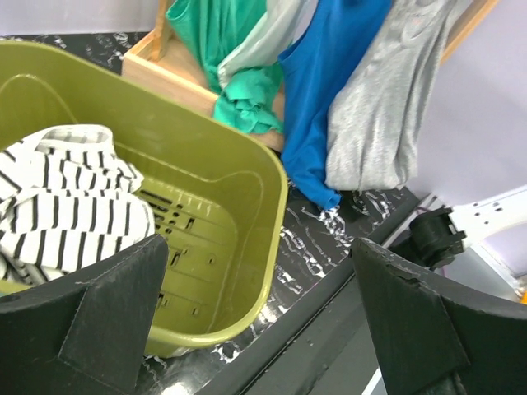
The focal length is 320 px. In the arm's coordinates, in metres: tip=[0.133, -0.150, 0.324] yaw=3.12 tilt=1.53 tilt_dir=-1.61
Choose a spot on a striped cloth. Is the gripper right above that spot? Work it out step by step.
Striped cloth: at (70, 210)
Going straight down, the gripper lands at: (174, 350)
Error right in the image: about -0.136 m
Error up in the image: about 0.125 m
Image right, in the arm's axes = (cos(yaw), sin(yaw)) = (cos(3.12), sin(3.12)) = (-1.000, 0.022)
Image up, in the arm's axes = (-sin(yaw), cos(yaw)) = (-0.022, -1.000)
Move = error right * image right + error up * image up = -0.136 * (-1.000, 0.022) + 0.125 * (-0.022, -1.000) = (0.133, -0.128) m
New position = tip + move = (0.133, -0.150) + (0.133, -0.128) = (0.266, -0.278) m
Length of the move = sqrt(0.133^2 + (-0.128)^2) = 0.185 m
Lined up (within 0.02 m)? 0.185 >= 0.02, so no
